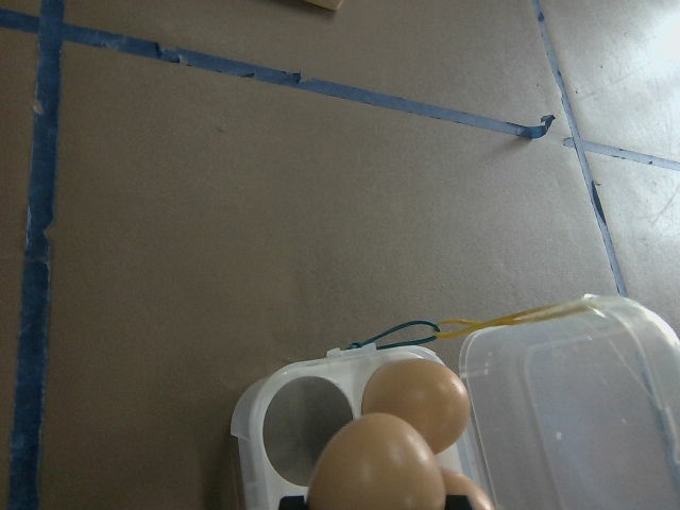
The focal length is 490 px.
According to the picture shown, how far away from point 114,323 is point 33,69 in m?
0.12

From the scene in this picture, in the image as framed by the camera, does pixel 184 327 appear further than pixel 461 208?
No

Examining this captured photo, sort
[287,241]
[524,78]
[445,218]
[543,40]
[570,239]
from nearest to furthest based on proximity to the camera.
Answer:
[287,241], [445,218], [570,239], [524,78], [543,40]

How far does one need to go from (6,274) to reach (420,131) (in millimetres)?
253

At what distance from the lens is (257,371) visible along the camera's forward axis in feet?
0.76

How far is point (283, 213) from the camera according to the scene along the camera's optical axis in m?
0.26

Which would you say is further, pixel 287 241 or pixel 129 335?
pixel 287 241

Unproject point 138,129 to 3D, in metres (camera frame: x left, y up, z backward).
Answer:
(0.098, 0.062, -0.239)

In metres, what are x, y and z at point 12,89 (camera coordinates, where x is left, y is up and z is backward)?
(0.145, 0.074, -0.216)

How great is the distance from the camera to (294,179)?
0.28 m

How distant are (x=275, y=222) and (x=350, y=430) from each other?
0.13m

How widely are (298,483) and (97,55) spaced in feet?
0.73

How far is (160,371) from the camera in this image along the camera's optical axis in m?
0.21

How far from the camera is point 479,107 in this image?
379 millimetres

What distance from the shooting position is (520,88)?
0.41m

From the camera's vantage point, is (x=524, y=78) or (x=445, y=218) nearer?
(x=445, y=218)

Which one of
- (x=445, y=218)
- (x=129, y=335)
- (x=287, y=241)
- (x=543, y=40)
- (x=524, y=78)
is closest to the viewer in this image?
(x=129, y=335)

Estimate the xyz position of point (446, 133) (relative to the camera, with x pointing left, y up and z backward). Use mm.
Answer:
(-75, 88, -351)

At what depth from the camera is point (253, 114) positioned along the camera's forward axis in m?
0.28

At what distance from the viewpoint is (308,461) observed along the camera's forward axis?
0.22m

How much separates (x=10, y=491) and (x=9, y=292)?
7.3cm

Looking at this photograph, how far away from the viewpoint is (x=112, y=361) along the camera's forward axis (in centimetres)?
20.2

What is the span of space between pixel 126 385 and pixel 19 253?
0.07 metres
